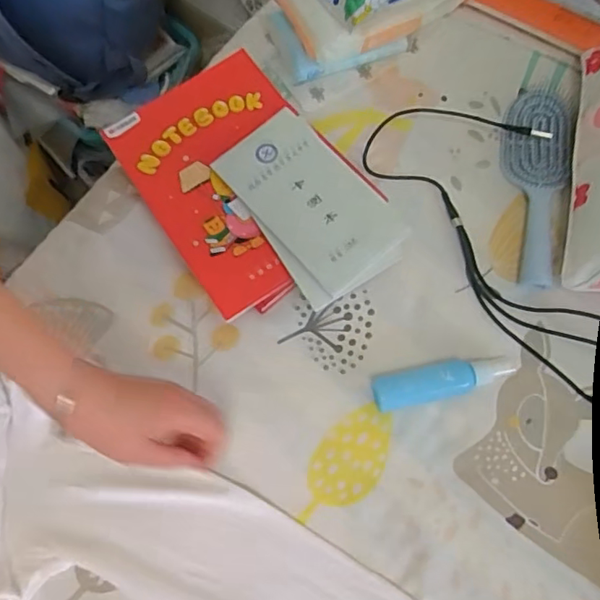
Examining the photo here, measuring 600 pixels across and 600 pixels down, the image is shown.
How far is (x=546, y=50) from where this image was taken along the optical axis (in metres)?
0.624

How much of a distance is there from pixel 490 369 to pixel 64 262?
43.9cm

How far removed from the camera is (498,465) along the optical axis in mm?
487

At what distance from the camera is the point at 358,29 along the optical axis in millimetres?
579

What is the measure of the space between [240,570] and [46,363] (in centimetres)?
23.8

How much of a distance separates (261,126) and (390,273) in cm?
20.6

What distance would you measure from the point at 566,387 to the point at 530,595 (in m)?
0.182

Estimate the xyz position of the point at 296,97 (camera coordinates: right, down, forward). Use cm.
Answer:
(-0.4, -22.6, 61.9)

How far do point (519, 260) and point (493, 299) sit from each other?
0.048 meters

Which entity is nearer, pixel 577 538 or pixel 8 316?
pixel 8 316

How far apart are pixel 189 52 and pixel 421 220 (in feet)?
1.956

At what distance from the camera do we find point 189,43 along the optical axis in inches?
36.84

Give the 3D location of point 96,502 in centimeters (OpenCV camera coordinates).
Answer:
(-17.9, 17.8, 48.8)

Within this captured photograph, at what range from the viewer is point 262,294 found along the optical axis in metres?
0.541

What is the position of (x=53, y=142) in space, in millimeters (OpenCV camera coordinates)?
(-428, -272, 960)

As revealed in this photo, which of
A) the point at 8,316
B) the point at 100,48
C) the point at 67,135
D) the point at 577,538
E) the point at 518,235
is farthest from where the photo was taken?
the point at 67,135

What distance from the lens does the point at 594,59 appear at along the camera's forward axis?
574 millimetres

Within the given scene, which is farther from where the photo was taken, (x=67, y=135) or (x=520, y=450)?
(x=67, y=135)

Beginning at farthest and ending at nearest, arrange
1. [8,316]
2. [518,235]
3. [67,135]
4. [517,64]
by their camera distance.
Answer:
[67,135]
[517,64]
[518,235]
[8,316]

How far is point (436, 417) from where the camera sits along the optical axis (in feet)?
1.619

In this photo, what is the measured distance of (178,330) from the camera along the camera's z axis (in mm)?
540

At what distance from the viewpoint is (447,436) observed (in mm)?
491

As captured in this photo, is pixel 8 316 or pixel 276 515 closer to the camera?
pixel 8 316
